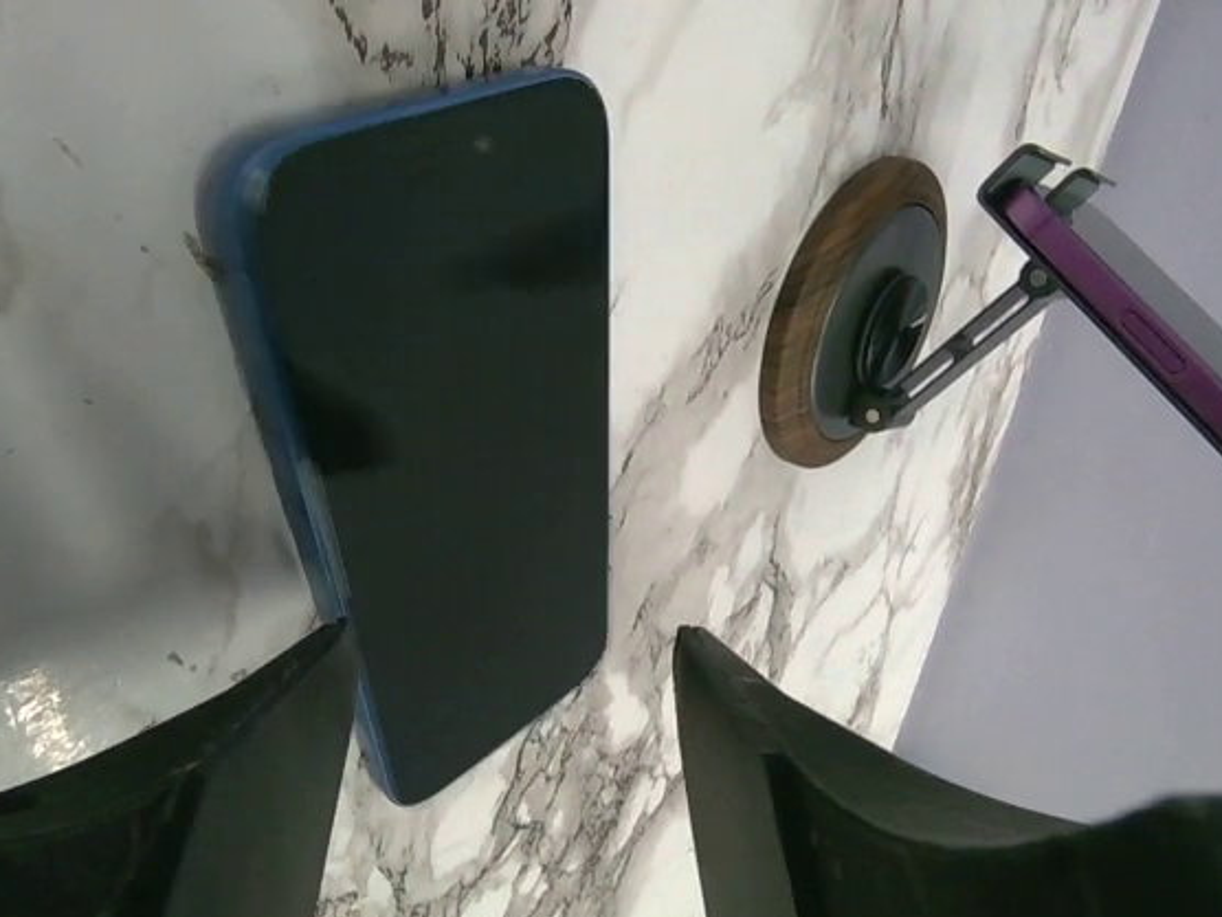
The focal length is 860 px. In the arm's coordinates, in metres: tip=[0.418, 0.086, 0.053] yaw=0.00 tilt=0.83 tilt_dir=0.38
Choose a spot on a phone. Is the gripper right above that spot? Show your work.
Phone: at (409, 251)
Where the gripper would land: (413, 578)
Offset right in the image ~ 0.005 m
Offset up in the image ~ 0.061 m
Image right, in the arm's axes = (cos(yaw), sin(yaw)) = (cos(0.00), sin(0.00)) = (1.000, 0.000)
Image up, in the arm's axes = (-sin(yaw), cos(yaw)) = (0.000, 1.000)
Move = offset right * image right + offset up * image up = 0.005 * (1.000, 0.000) + 0.061 * (0.000, 1.000) = (0.005, 0.061) m
Goal = tip + move = (0.418, 0.086) + (0.005, 0.061) = (0.423, 0.147) m
Length of the move = sqrt(0.005**2 + 0.061**2) = 0.061 m
Lined up (within 0.02 m)? 0.061 >= 0.02, so no
